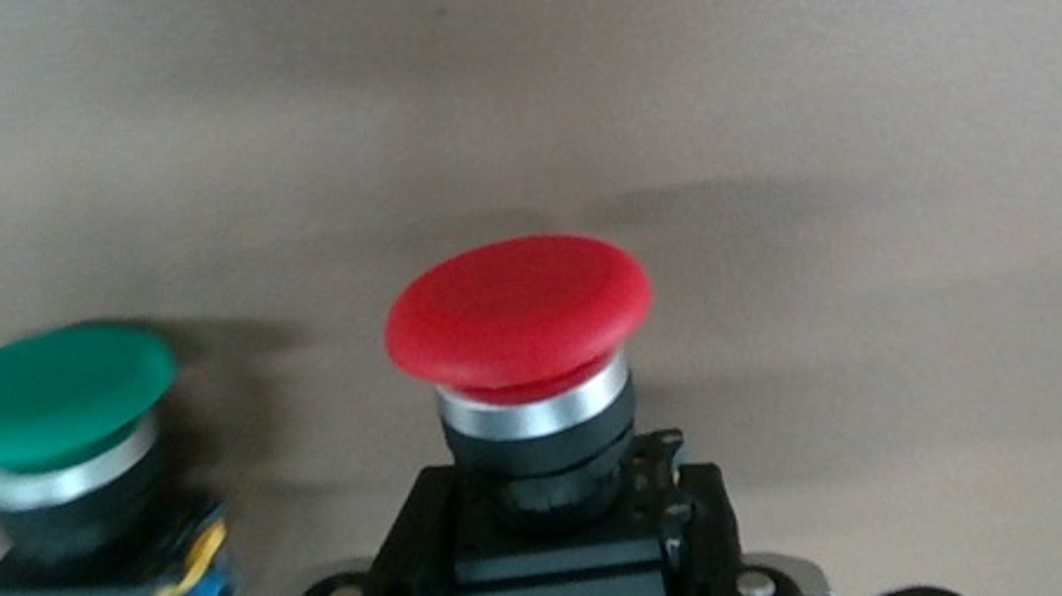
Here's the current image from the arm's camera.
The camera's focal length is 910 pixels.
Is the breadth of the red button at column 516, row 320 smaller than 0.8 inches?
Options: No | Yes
No

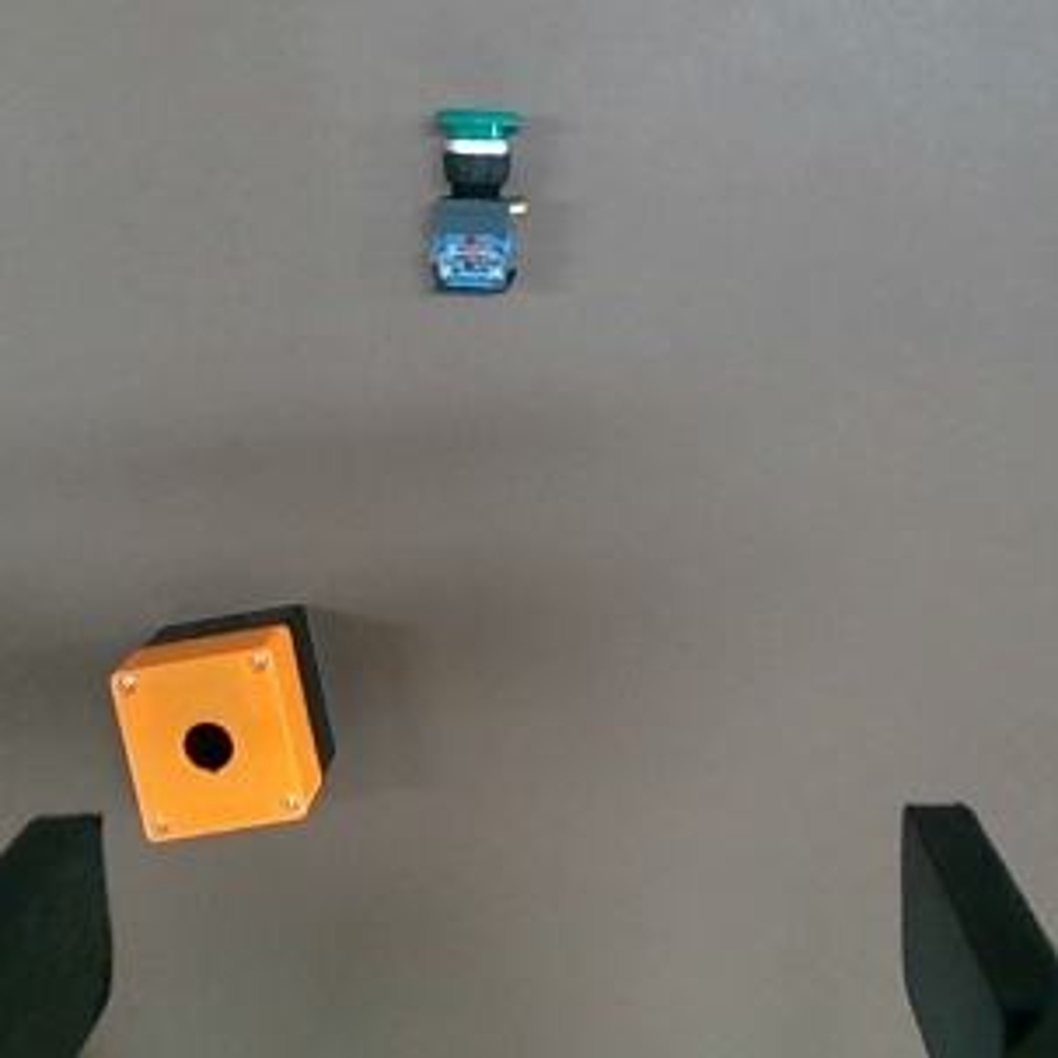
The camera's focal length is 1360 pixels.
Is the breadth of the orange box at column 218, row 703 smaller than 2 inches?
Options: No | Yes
No

